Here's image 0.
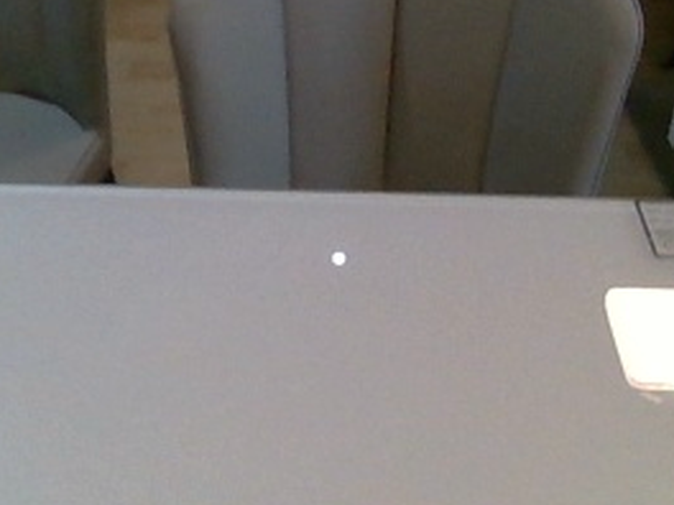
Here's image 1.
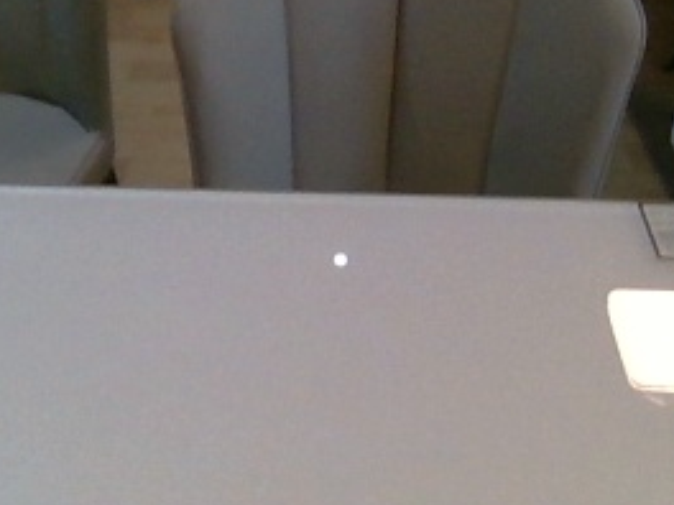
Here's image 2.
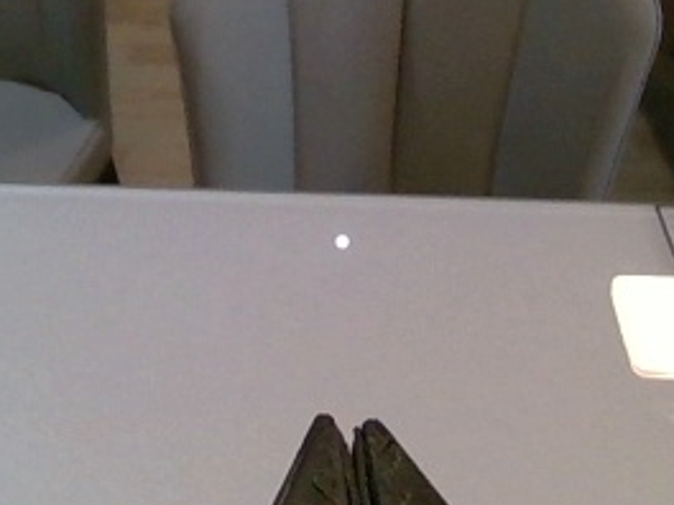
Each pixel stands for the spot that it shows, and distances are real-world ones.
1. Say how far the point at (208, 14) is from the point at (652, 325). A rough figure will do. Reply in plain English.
Best guess: 51 cm.
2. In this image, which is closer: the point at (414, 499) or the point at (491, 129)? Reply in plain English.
The point at (414, 499) is closer to the camera.
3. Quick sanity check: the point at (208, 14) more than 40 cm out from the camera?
Yep.
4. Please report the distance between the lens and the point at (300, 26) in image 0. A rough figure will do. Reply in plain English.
Looks like 104 cm.
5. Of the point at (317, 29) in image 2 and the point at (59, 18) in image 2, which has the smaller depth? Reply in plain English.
The closer one is the point at (317, 29) in image 2.
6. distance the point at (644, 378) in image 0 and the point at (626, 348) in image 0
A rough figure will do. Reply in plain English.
It's about 3 cm.
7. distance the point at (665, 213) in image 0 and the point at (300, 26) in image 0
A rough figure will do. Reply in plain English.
Just about 42 cm.
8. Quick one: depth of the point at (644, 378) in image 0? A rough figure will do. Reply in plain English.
It's 66 cm away.
